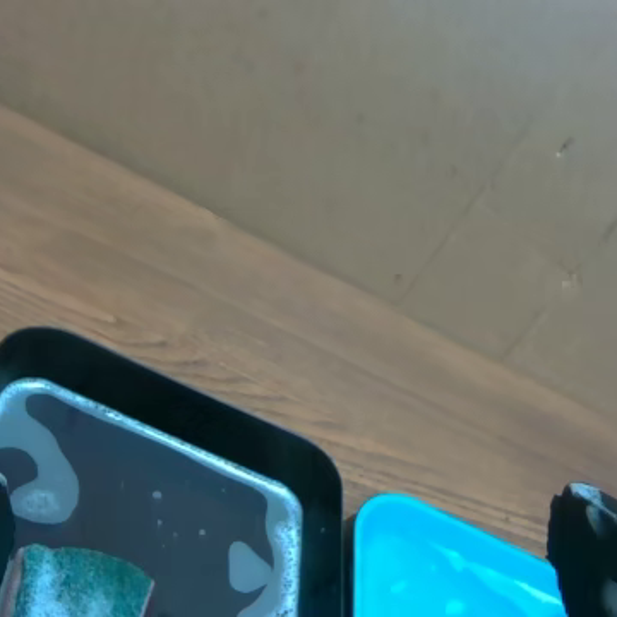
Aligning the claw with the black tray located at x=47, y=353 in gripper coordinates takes 12 centimeters to the left and 8 centimeters down.
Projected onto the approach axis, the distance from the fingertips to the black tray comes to 18 centimeters.
